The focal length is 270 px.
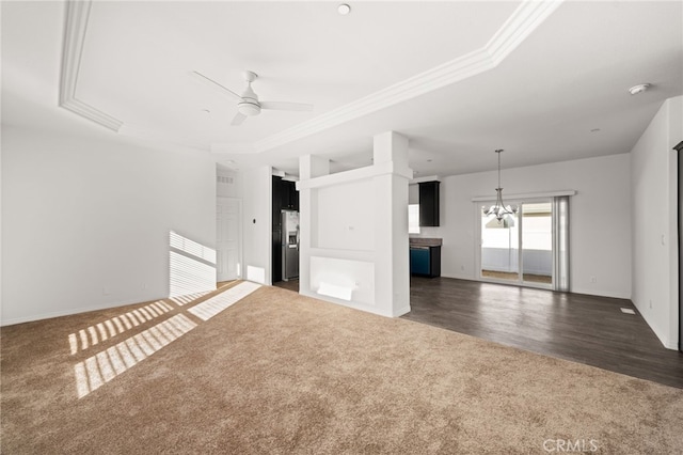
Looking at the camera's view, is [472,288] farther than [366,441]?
Yes

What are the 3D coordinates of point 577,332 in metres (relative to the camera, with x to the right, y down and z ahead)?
(3.00, 1.33, 3.44)

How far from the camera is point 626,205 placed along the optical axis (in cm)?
512

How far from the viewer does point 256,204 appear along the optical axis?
6613 millimetres

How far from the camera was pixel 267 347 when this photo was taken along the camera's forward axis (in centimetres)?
304

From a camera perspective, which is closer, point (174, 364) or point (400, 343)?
point (174, 364)

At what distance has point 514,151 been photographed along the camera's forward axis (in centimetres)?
507

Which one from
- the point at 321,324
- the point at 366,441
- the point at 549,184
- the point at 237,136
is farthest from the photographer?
the point at 549,184

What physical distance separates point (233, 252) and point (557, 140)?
7050mm

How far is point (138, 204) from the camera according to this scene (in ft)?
15.8

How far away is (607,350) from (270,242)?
5718 mm

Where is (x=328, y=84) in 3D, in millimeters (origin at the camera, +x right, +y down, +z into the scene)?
(-151, -1610, 3066)

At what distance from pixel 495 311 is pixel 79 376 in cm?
518

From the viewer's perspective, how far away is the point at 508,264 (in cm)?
669

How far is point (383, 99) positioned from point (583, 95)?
2.16m

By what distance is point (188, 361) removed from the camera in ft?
8.88

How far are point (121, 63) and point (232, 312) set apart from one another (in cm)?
340

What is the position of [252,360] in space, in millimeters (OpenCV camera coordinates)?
(-900, 1342, 2740)

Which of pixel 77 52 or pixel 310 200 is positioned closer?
pixel 77 52

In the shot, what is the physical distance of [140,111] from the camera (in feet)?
12.5

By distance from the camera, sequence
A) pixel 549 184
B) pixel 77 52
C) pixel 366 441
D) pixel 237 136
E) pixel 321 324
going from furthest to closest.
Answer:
pixel 549 184, pixel 237 136, pixel 321 324, pixel 77 52, pixel 366 441

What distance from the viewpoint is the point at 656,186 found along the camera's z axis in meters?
3.35

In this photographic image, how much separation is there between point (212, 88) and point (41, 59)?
1608mm
